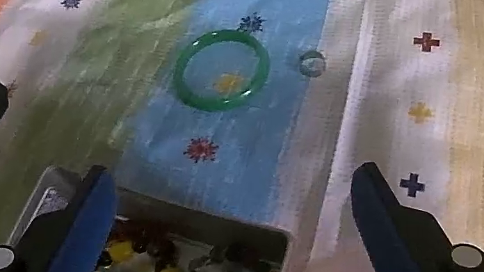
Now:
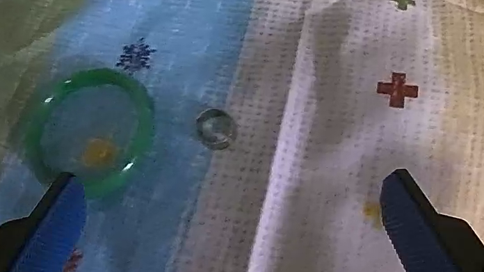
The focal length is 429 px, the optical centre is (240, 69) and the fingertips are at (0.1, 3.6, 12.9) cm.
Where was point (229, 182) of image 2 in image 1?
[321, 95]
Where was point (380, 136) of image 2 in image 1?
[417, 69]
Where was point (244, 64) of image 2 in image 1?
[328, 27]
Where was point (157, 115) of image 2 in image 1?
[270, 58]
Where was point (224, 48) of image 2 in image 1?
[313, 18]
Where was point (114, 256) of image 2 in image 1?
[243, 144]
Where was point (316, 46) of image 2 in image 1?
[374, 17]
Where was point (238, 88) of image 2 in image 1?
[325, 41]
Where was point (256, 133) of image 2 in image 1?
[338, 67]
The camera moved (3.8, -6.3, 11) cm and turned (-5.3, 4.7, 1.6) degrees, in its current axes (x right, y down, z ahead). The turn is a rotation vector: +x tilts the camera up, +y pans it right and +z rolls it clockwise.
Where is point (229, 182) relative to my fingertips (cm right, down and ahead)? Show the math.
In image 1: (321, 95)
Lens distortion: small
Corrected for the turn = (321, 95) rotated by (5.3, -4.7, -1.6) degrees = (285, 53)
Shift in y = 53 - 182 = -129 px
Pixels from centre = 53 - 69 = -16 px
Depth = (focal length * move down - pixels from centre * move ahead) / shift = (429 * (-6.3) - (-16) * 11) / (-129) = (-2702.7 - (-176)) / (-129) = -2526.7 / (-129) = 19.6 cm
Right of the camera ≈ -0.5 cm
Down from the camera ≈ 5.3 cm
From the fingertips = (right, down, depth) - fingertips = (-0.5, 5.3, 19.6) - (0.1, 3.6, 12.9) = (-0.6, 1.7, 6.7) cm
If I closed now, would that point be between the fingertips? no
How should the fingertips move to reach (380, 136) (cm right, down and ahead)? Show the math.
In image 1: (417, 69)
Lens distortion: large, but it mostly cancels out here
Corrected for the turn = (417, 69) rotated by (5.3, -4.7, -1.6) degrees = (377, 25)
Shift in y = 25 - 136 = -111 px
Pixels from centre = 25 - 69 = -44 px
Depth = (focal length * move down - pixels from centre * move ahead) / shift = (429 * (-6.3) - (-44) * 11) / (-111) = (-2702.7 - (-484)) / (-111) = -2218.7 / (-111) = 20.0 cm
Right of the camera ≈ 6.8 cm
Down from the camera ≈ 3.3 cm
From the fingertips = (right, down, depth) - fingertips = (6.8, 3.3, 20.0) - (0.1, 3.6, 12.9) = (6.7, -0.3, 7.1) cm
If I closed now, would that point be between the fingertips? no
